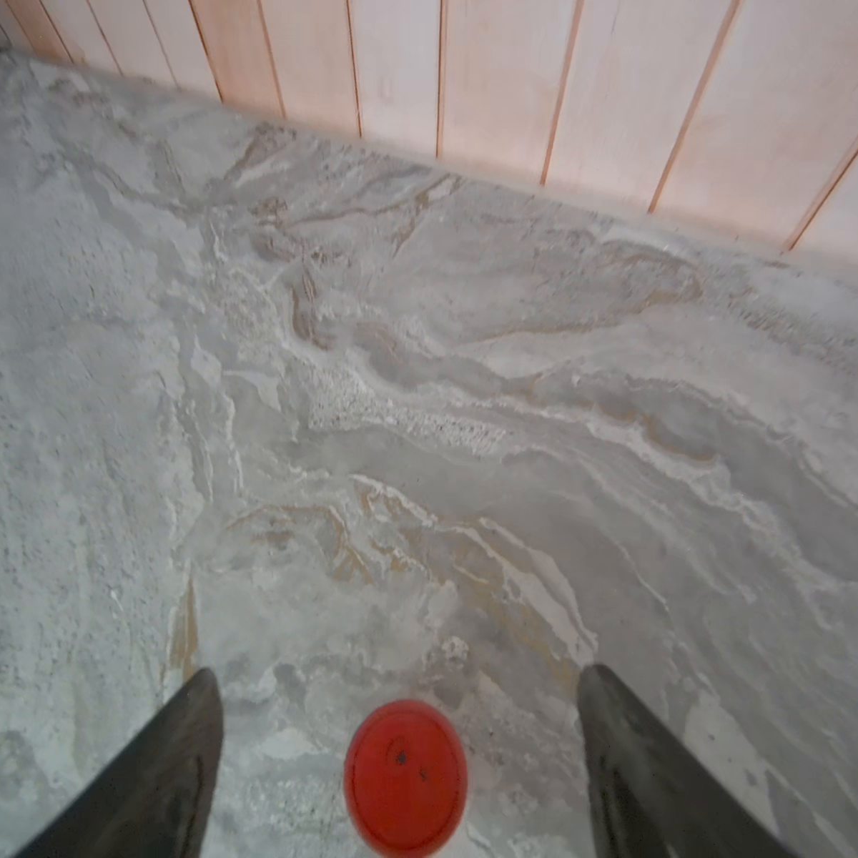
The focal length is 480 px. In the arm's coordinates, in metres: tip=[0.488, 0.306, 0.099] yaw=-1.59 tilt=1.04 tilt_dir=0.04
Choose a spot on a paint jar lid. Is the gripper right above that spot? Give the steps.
Paint jar lid: pixel (407, 761)
Going straight down, the gripper lands at: (423, 713)
Error right in the image ≈ -0.004 m
Error up in the image ≈ -0.011 m
Image right, in the arm's axes = (cos(yaw), sin(yaw)) = (cos(-1.59), sin(-1.59)) = (-0.019, -1.000)
Image up, in the arm's axes = (-sin(yaw), cos(yaw)) = (1.000, -0.019)
Move = error right × image right + error up × image up = -0.004 × (-0.019, -1.000) + (-0.011) × (1.000, -0.019) = (-0.011, 0.004) m
Goal = tip + move = (0.488, 0.306) + (-0.011, 0.004) = (0.477, 0.310) m
Distance to move = √((-0.011)² + 0.004²) = 0.012 m
Lined up (within 0.02 m)? 0.012 < 0.02, so yes
